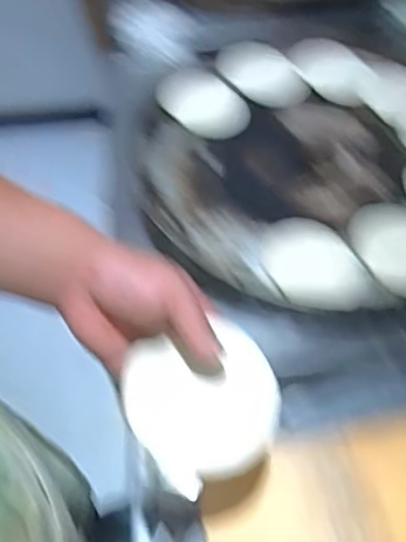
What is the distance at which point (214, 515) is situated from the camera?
1.814 ft

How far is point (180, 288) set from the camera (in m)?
0.460

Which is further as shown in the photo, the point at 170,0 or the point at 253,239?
the point at 170,0

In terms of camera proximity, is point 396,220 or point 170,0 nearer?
point 396,220

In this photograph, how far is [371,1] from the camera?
106.5 cm

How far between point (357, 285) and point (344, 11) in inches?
21.22

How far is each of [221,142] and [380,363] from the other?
0.400 m

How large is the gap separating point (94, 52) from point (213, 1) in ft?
2.236

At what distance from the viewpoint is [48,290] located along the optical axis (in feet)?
1.543

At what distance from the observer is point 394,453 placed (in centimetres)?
56.6

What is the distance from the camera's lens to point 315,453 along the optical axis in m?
0.583

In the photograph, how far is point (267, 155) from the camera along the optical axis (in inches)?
35.68

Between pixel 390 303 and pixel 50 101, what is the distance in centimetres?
131.3

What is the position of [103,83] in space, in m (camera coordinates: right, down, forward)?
(-0.260, -0.490, 1.721)

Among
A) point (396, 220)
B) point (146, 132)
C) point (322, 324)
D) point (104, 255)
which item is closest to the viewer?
point (104, 255)

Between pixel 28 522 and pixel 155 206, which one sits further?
pixel 155 206

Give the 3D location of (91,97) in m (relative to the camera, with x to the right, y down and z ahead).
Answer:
(-0.295, -0.461, 1.751)

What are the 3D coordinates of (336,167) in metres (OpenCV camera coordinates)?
(0.183, -0.141, 0.889)

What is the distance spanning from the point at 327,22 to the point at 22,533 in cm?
92.8

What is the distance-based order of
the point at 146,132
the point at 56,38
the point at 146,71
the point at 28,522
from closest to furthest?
the point at 28,522, the point at 146,132, the point at 146,71, the point at 56,38

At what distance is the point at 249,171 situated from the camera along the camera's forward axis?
891 millimetres

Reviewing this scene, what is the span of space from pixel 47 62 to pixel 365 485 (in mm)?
1498

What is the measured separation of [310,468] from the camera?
57.4cm
